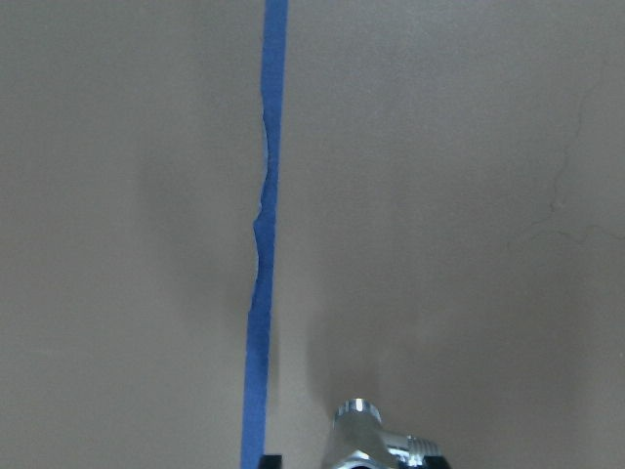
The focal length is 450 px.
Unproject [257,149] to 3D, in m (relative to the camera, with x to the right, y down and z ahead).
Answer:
(-0.024, -0.037, 0.196)

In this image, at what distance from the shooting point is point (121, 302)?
0.200 m

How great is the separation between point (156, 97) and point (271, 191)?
0.066 metres

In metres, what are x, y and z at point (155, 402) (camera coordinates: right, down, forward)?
(-0.069, 0.075, 0.199)

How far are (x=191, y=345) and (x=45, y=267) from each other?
0.248 ft

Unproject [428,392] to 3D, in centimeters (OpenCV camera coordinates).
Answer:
(4.9, 6.8, 19.1)

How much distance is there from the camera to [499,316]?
7.45 inches

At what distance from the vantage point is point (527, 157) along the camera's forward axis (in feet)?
0.619

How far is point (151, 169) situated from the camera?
199 millimetres

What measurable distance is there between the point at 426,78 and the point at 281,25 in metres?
0.066

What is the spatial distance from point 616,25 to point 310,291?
0.556 feet

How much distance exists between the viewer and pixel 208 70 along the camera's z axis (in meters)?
0.197

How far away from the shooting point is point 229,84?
0.645ft

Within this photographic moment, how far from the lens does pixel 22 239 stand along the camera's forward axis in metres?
0.203

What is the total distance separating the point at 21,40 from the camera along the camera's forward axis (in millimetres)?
203

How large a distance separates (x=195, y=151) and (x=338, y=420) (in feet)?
0.424

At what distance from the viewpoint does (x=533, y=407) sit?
18.8 cm
